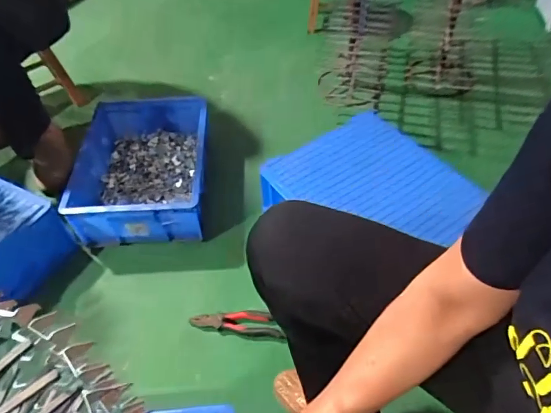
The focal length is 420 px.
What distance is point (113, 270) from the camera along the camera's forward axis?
3.137 feet

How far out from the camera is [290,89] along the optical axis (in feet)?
3.99

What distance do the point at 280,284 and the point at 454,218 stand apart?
18.03 inches

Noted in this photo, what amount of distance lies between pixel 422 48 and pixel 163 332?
3.747 feet

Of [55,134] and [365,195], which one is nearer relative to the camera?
[365,195]

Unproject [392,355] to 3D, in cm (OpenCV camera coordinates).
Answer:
(11.8, 15.1, 42.5)

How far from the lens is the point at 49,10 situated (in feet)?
3.68

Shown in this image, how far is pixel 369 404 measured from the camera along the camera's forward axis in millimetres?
436

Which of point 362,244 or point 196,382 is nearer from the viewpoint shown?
point 362,244

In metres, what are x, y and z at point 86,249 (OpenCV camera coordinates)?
(-0.446, 0.102, 0.990)

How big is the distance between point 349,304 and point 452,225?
0.40 metres

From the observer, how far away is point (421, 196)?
2.854 feet

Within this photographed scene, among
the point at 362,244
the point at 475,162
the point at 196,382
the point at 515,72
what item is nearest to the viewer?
the point at 362,244

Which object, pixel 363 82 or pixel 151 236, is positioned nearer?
pixel 151 236

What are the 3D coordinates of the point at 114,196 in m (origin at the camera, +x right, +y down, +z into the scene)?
(-0.405, -0.026, 1.053)

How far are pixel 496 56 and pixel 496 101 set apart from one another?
0.24 meters

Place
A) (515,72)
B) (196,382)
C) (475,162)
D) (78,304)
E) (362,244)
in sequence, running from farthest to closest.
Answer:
(515,72) > (475,162) > (78,304) > (196,382) > (362,244)

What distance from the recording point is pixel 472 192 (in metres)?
0.84

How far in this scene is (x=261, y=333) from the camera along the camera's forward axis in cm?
85.9

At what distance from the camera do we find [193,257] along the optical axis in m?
0.98

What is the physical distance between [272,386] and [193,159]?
59.9 centimetres

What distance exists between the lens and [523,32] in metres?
1.45

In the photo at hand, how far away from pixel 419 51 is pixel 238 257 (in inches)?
35.26
